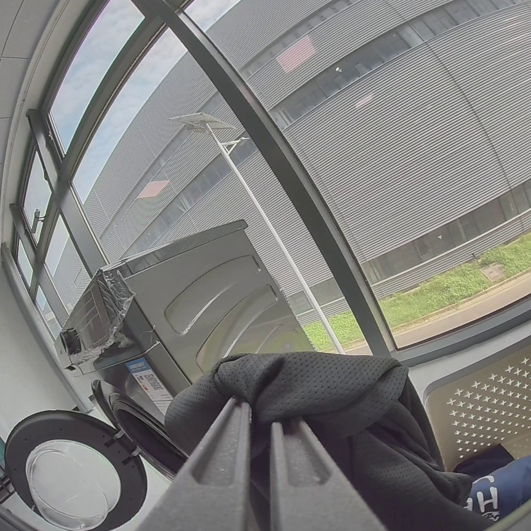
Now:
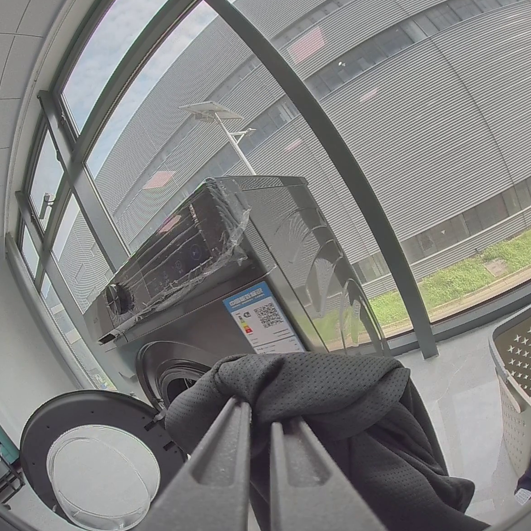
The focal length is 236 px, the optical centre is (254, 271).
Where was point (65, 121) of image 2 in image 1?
[52, 141]
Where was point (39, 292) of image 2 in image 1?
[34, 301]
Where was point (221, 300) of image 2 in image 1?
[124, 363]
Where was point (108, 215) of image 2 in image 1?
[95, 233]
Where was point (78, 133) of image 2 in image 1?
[64, 152]
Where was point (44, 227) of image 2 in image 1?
[36, 240]
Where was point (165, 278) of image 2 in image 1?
[89, 338]
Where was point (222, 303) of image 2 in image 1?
[125, 365]
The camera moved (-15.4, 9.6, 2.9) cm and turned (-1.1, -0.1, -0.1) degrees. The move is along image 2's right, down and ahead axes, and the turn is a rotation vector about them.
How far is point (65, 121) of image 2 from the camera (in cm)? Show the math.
In image 1: (52, 141)
Lens distortion: too large to triangulate
Depth by eye ≈ 137.5 cm
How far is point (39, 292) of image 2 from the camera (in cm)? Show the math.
In image 1: (34, 301)
Lens distortion: too large to triangulate
Depth by eye ≈ 279.3 cm
